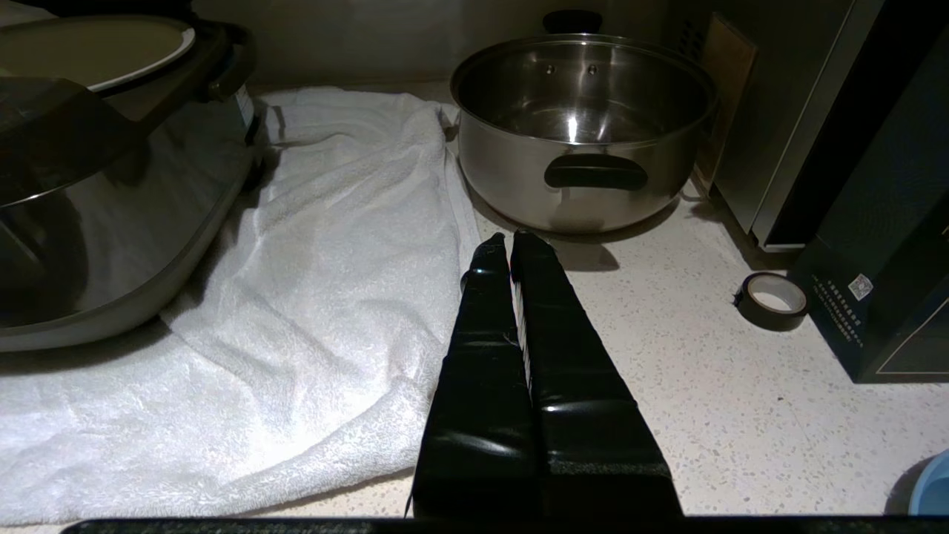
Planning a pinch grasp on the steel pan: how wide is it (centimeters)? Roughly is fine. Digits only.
21
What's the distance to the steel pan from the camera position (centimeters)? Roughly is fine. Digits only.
56
